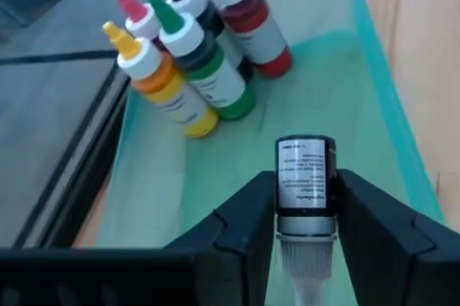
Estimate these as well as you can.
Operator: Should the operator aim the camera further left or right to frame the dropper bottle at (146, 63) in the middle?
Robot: left
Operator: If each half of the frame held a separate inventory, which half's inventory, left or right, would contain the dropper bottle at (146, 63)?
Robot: left
